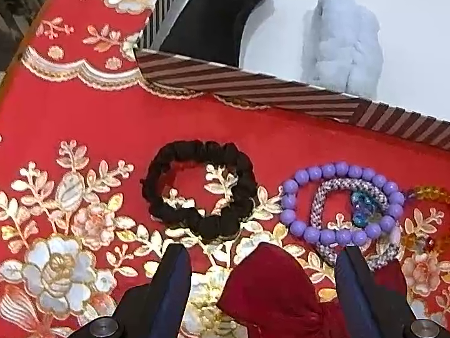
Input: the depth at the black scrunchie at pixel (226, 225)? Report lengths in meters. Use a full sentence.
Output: Relative to the camera, the black scrunchie at pixel (226, 225) sits at a depth of 0.221 meters.
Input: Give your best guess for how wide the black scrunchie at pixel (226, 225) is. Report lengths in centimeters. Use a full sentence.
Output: For the black scrunchie at pixel (226, 225), the width is 6.7 centimeters.
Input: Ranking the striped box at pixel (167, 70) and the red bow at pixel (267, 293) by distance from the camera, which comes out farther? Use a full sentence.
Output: Out of the striped box at pixel (167, 70) and the red bow at pixel (267, 293), the one further from the camera is the striped box.
